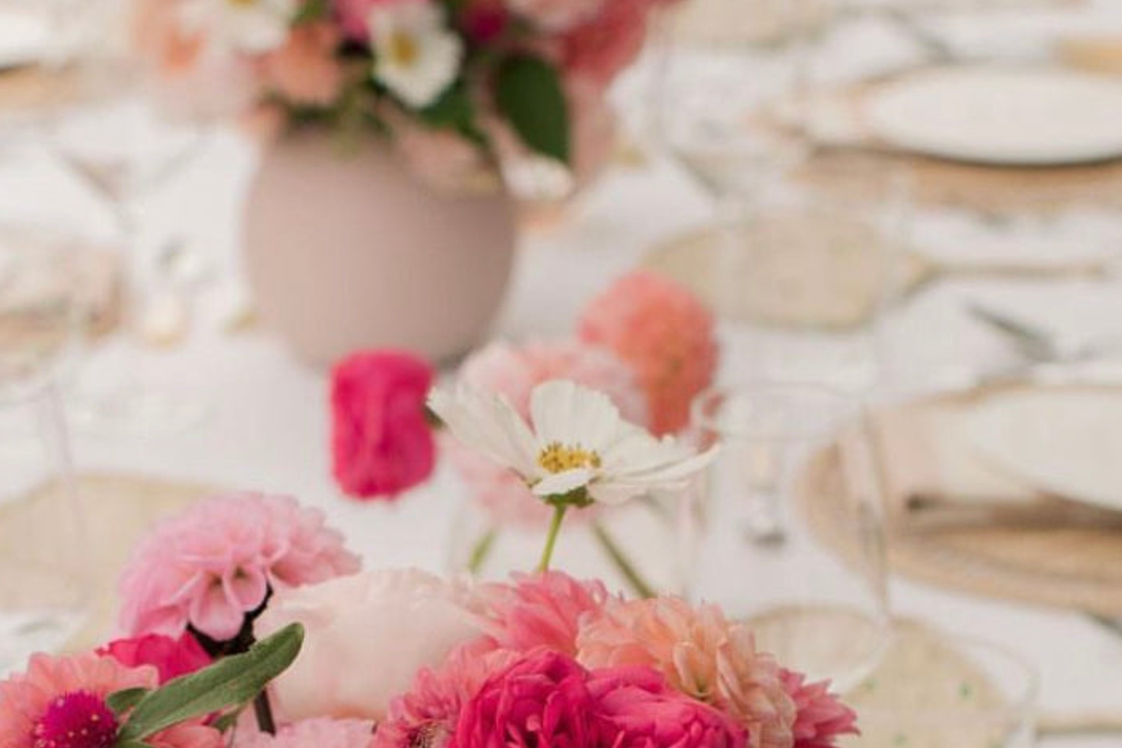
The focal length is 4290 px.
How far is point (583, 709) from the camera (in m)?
1.286
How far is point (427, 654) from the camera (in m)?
1.401
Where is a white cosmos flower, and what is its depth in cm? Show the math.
Location: (567, 443)
Opposite edges: (428, 403), (694, 475)
Size in pixels = √((694 - 428)² + (475 - 403)²) = 276 px
Real size ≈ 9.1 cm
Distance from the camera = focal length · real size / size in pixels = 4290 · 9.1 / 276 = 141.4 cm
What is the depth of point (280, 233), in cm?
238.5
